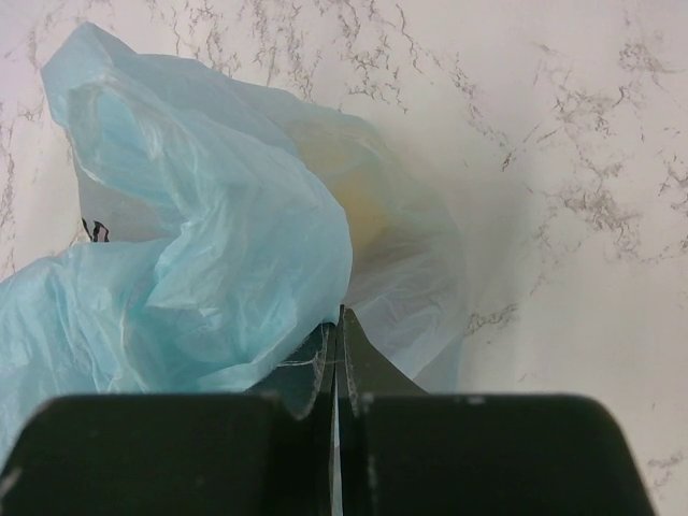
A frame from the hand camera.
How far is pixel [414, 75] from where the picture was taken?
1. 56.6 inches
2. 120.2 inches
3. 12.6 inches
4. 26.7 inches
3
What is the depth value of pixel [118, 356]?
1. 5.2 inches
2. 0.6 inches
3. 2.5 inches
4. 1.2 inches
1
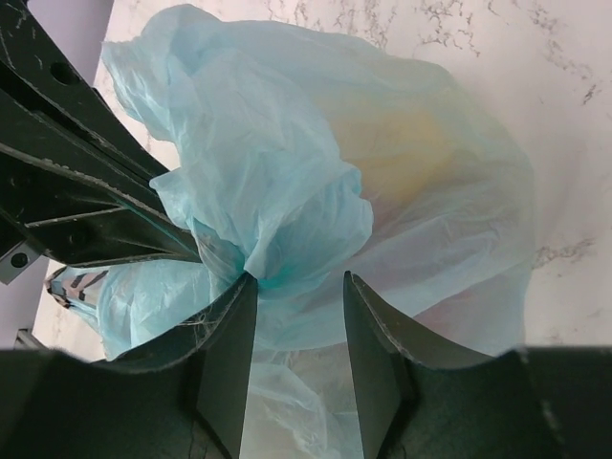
How far is pixel [41, 90] from where the picture was taken?
1. 4.7 inches
2. 2.8 inches
3. 13.5 inches
4. 8.0 inches
1
What is the depth value of pixel [284, 178]?
1. 9.5 inches
2. 4.7 inches
3. 19.2 inches
4. 2.3 inches
2
